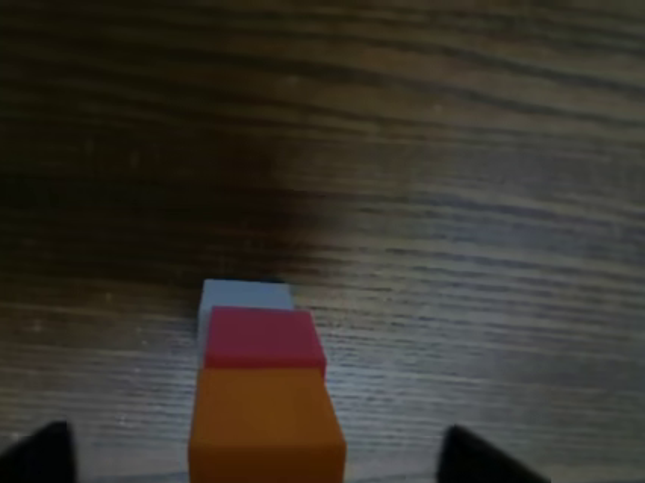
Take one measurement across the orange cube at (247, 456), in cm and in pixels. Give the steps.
Physical size ≈ 2.5 cm
Endpoints: (190, 456), (344, 456)
Size in pixels = 344 − 190 = 154 px
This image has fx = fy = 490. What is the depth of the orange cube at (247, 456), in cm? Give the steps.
Depth = focal length × physical size ÷ size in pixels = 490 × 2.5 ÷ 154 = 8.0 cm
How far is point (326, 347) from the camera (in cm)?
15.9
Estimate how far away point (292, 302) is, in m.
0.154
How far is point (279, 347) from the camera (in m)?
0.105
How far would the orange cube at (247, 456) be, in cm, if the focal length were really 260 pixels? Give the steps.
Depth = focal length × physical size ÷ size in pixels = 260 × 2.5 ÷ 154 = 4.2 cm
